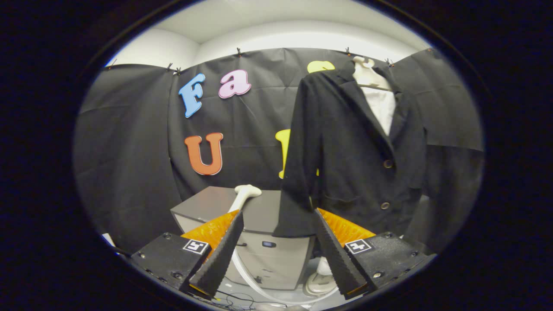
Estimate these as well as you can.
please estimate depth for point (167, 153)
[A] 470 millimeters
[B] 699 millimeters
[B] 699 millimeters
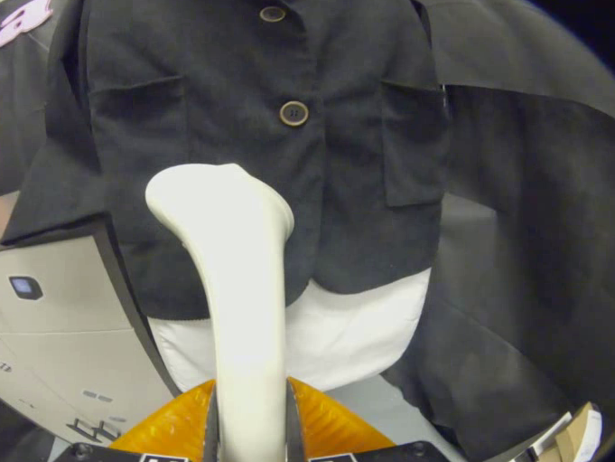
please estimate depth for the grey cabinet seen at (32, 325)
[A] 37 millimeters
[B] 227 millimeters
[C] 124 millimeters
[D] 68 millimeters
[B] 227 millimeters
